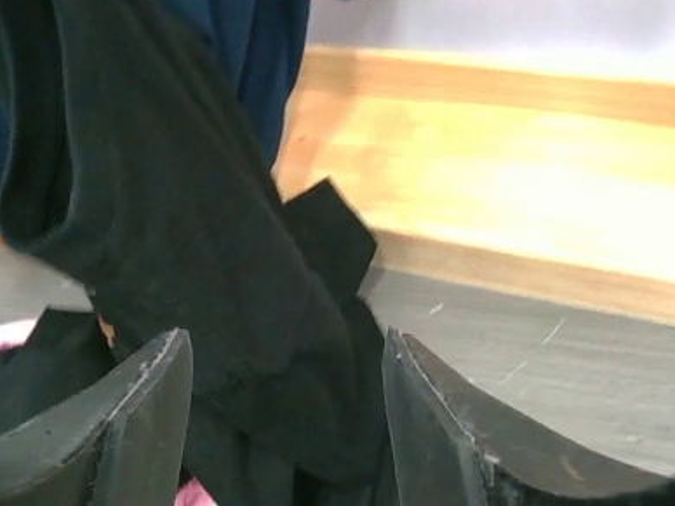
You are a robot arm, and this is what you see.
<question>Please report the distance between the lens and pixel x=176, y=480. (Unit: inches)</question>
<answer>About 5.2 inches from the camera.</answer>
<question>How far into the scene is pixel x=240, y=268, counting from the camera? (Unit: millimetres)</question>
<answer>That's 336 millimetres.</answer>
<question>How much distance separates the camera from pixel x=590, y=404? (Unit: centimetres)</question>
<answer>Estimated at 49.6 centimetres.</answer>
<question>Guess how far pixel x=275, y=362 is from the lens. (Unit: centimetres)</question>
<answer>The camera is 37.2 centimetres from pixel x=275, y=362.</answer>
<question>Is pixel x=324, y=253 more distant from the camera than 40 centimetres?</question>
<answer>Yes</answer>
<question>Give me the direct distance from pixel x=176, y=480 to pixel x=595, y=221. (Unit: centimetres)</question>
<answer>Around 53.1 centimetres.</answer>
